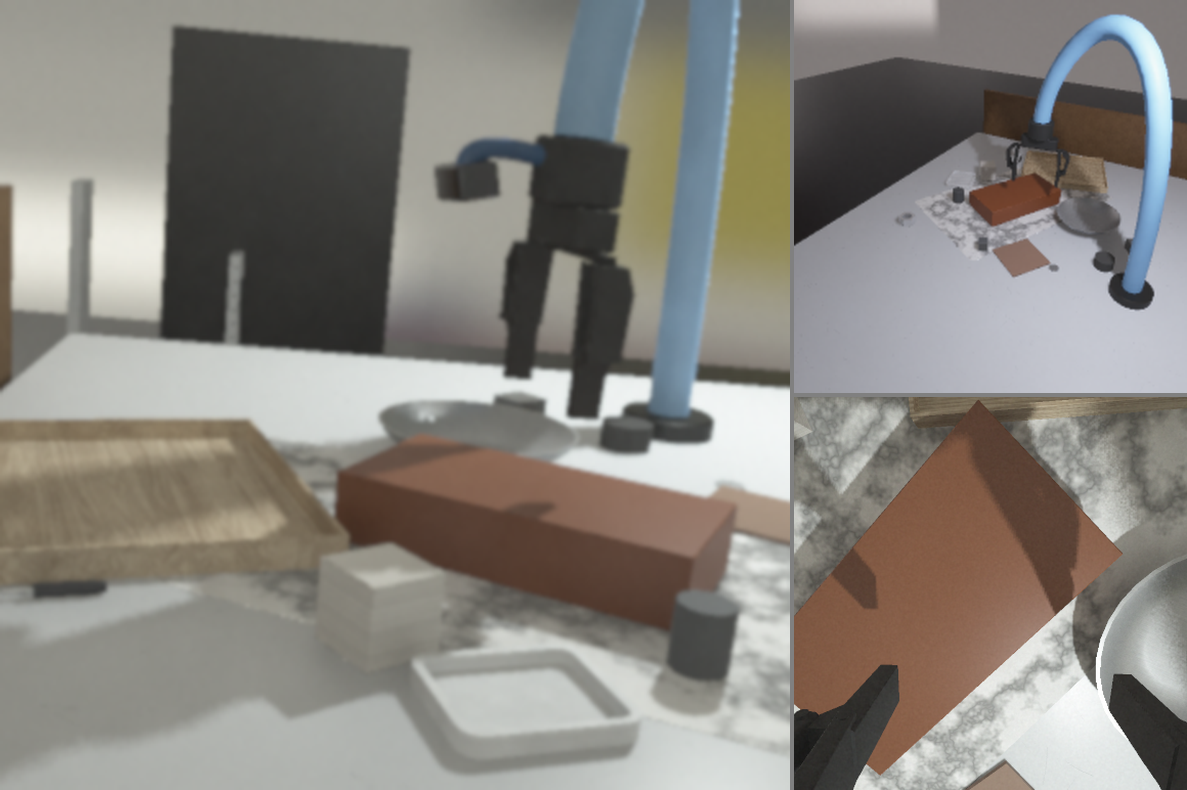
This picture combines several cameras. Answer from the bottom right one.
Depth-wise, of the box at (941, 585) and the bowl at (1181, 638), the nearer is the box.
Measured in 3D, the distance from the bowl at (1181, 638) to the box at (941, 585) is 20 centimeters.
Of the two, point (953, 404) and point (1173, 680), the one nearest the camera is point (953, 404).
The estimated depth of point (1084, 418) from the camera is 21 centimeters.
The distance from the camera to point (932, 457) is 17 centimeters.
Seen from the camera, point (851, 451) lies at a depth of 21 centimeters.
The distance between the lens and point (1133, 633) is 23 centimeters.
